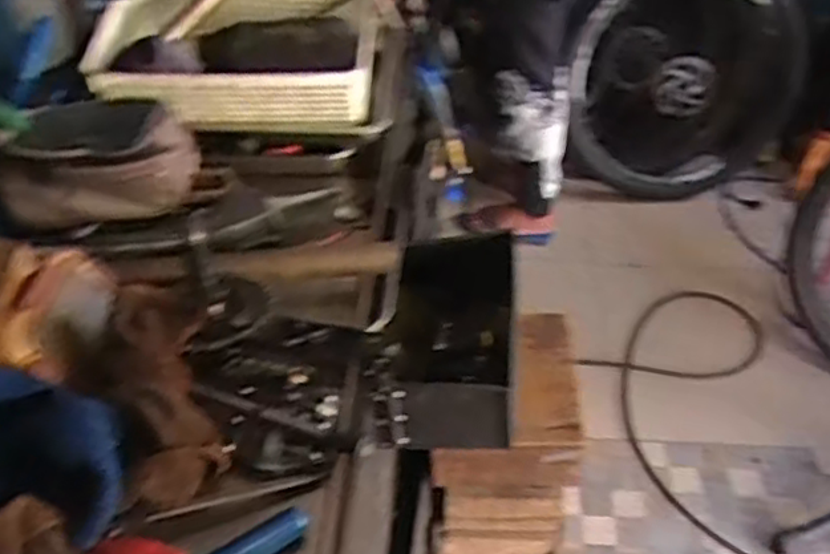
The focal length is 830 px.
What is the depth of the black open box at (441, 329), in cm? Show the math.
Endpoints: (450, 236), (450, 450)
True span ≈ 29.5 cm
Apparent span = 450 − 236 = 214 px
Depth = focal length × true span ÷ apparent span = 830 × 29.5 ÷ 214 = 114.4 cm
